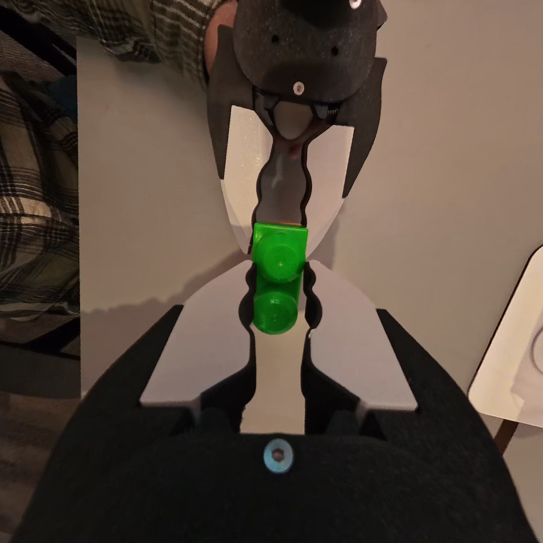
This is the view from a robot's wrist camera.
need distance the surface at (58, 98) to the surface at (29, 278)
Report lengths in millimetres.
312 millimetres
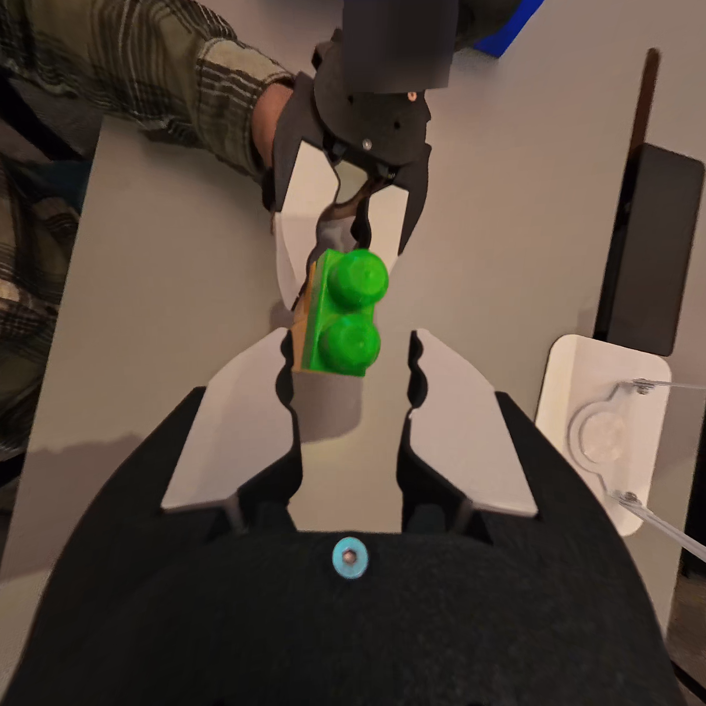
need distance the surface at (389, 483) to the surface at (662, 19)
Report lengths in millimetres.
663 millimetres
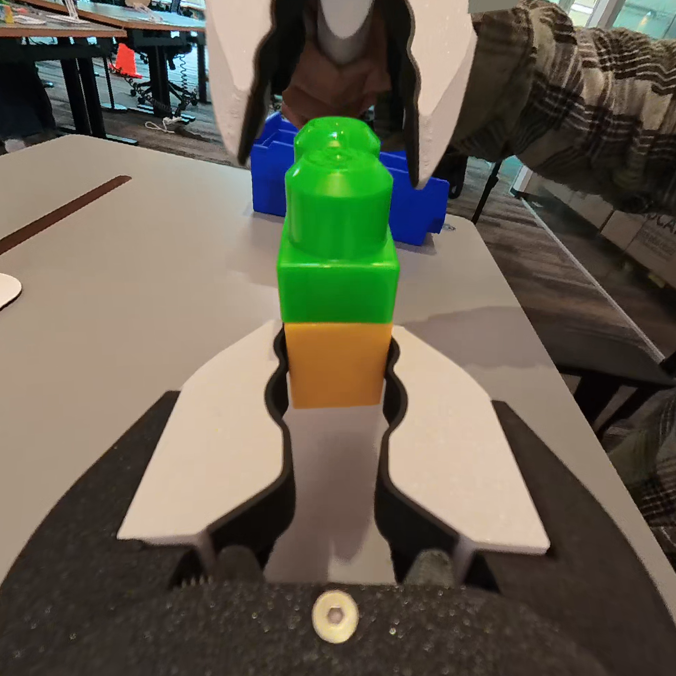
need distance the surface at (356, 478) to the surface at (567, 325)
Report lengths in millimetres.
2197 millimetres
